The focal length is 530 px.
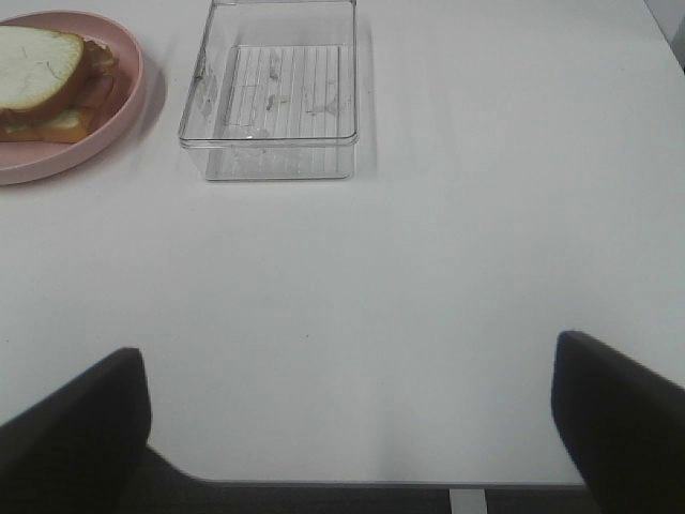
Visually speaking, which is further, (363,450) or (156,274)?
(156,274)

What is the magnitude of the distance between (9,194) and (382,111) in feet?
1.024

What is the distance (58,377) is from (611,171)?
42.7 centimetres

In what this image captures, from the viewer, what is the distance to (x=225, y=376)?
0.337 meters

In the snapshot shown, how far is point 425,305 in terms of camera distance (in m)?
0.364

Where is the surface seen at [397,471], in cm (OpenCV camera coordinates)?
(3.1, 13.2, 30.4)

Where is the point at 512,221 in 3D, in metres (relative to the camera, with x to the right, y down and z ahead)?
(0.127, -0.012, 0.404)

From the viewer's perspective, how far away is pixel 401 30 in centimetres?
54.3

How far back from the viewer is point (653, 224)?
0.400 m

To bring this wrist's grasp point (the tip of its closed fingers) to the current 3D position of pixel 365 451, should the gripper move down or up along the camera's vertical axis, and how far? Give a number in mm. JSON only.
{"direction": "down", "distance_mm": 92}

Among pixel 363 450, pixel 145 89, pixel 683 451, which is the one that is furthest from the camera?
pixel 145 89

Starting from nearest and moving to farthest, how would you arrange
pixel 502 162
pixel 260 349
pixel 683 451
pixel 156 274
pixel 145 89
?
pixel 683 451 < pixel 260 349 < pixel 156 274 < pixel 502 162 < pixel 145 89

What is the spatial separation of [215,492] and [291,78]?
353mm

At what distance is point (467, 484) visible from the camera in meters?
0.301

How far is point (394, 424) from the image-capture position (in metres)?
0.319

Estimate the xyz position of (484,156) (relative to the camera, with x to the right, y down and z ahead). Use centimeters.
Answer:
(11.7, -6.6, 44.2)

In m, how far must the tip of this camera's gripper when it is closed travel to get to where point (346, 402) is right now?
0.218

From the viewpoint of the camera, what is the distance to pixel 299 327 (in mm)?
356

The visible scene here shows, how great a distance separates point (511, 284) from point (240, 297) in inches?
7.39

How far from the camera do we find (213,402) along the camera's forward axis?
1.077ft

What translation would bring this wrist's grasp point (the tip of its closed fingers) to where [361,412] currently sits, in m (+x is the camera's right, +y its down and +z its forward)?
(0.011, 0.074, 0.203)

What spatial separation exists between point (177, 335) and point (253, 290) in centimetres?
5.7

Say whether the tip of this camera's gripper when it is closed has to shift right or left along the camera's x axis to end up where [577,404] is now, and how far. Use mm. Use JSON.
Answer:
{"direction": "right", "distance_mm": 47}

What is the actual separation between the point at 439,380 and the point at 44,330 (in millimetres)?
260

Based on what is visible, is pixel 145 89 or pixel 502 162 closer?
pixel 502 162

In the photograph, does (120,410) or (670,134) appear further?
(670,134)

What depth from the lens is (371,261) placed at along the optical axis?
38.5 centimetres
